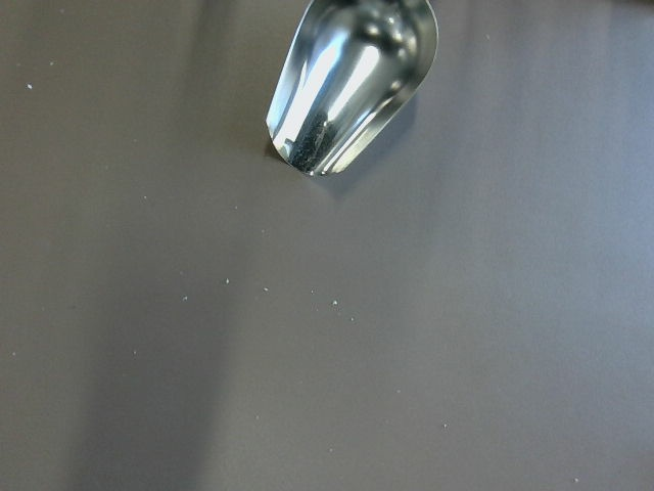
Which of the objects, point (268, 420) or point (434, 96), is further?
point (434, 96)

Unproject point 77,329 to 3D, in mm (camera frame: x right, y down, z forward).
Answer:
(-176, 60, 332)

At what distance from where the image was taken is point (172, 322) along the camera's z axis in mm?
337

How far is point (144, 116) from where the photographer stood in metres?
0.349

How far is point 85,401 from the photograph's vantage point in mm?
328

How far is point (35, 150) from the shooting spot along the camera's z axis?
1.117ft

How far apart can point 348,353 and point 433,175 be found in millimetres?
148

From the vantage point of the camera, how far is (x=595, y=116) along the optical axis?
37.5 cm

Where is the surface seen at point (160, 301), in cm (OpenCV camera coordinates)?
(-12.0, 4.1, 33.8)

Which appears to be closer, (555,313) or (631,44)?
(555,313)

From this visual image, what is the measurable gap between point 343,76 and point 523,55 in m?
0.152

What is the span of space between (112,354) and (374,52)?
0.282 meters

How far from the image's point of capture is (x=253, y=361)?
339 mm

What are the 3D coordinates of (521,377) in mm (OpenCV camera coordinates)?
(144, 100, 352)

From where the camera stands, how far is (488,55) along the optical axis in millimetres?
373

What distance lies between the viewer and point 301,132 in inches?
13.48

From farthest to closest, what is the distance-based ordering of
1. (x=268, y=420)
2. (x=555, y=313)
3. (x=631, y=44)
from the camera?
(x=631, y=44) → (x=555, y=313) → (x=268, y=420)

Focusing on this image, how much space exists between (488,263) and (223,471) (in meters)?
0.244

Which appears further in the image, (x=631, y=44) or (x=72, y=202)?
(x=631, y=44)

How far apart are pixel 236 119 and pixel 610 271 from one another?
309mm

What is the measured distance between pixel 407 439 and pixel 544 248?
0.580 ft

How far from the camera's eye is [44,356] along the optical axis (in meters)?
0.328

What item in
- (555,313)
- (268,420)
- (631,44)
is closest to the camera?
(268,420)
